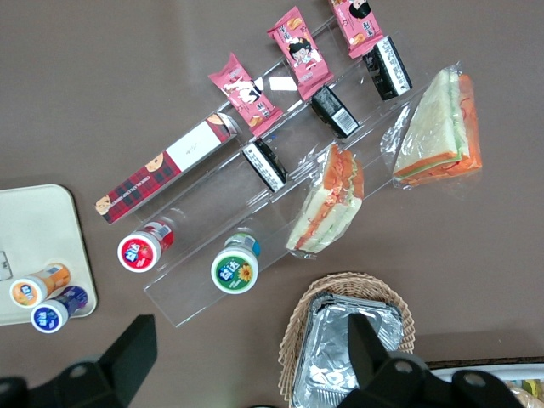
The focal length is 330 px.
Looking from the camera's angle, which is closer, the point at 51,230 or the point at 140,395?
the point at 51,230

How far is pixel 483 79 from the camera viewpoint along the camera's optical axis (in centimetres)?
55.4

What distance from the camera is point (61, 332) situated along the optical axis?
26.05 inches

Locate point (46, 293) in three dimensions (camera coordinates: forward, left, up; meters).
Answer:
(0.562, 0.397, -0.155)

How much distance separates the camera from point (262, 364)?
2.179 feet

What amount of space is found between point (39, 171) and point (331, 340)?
61.7cm

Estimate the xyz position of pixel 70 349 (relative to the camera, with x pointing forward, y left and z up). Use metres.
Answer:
(0.669, 0.424, -0.300)

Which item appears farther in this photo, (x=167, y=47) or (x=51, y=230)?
(x=51, y=230)

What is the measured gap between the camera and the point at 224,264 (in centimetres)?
38.0

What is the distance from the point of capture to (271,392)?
676 millimetres

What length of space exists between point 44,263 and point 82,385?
0.68 metres

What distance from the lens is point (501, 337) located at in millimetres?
641

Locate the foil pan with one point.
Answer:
(345, 348)

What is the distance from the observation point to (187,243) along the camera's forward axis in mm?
618

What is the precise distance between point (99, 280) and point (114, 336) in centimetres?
12.1

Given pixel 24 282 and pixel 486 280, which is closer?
pixel 24 282

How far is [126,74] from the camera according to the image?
1.855ft

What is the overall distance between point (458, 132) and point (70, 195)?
0.63m
